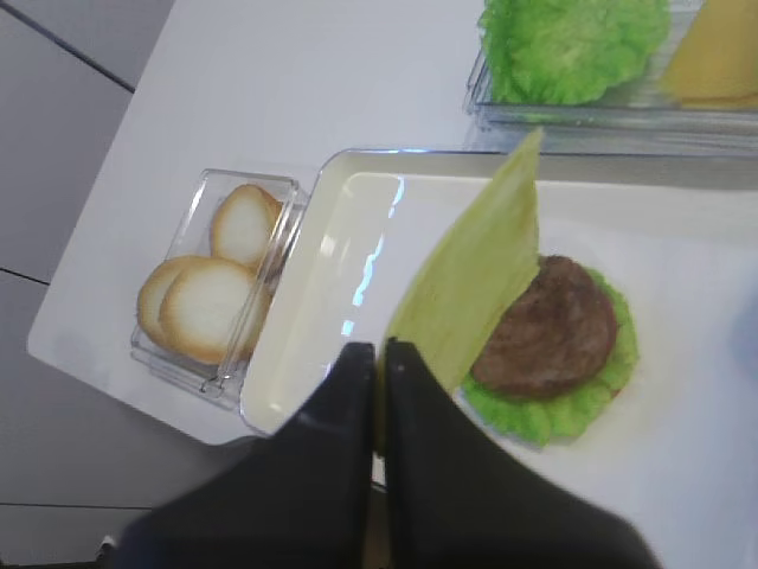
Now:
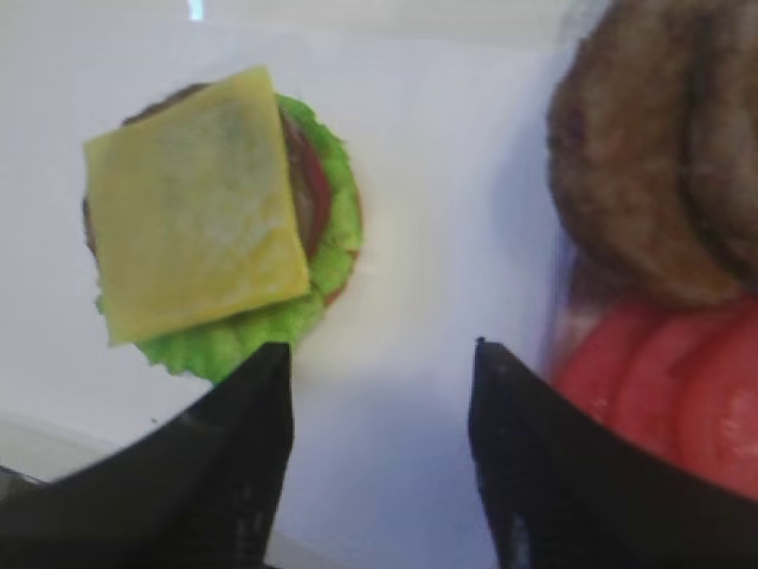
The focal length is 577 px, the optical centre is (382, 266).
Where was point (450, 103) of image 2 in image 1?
[698, 277]
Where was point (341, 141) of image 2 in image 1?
[622, 295]
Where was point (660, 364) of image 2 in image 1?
out of view
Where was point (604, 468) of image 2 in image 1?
on the gripper
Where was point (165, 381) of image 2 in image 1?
hidden
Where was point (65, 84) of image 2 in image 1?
[422, 249]
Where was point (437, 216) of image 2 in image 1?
[689, 349]
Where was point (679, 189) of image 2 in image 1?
out of view
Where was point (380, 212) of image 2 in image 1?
[645, 343]
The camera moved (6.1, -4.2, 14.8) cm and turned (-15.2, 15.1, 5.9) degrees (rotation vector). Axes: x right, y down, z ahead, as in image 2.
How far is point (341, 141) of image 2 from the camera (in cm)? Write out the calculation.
In image 1: (622, 295)
Lens distortion: small
Corrected for the turn = (622, 295) rotated by (15.2, -15.1, -5.9) degrees = (455, 126)
Disparity in x = 455 − 341 = 114 px
Pixels from centre = 455 − 382 = 73 px
Depth = (focal length × move right − pixels from centre × move ahead) / disparity = (577 × 6.1 − 73 × 14.8) / 114 = (3519.7 − 1080.4) / 114 = 2439.3 / 114 = 21.4 cm
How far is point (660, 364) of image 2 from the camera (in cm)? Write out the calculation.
In image 1: out of view, so can't triangulate
Depth ≈ 16.7 cm
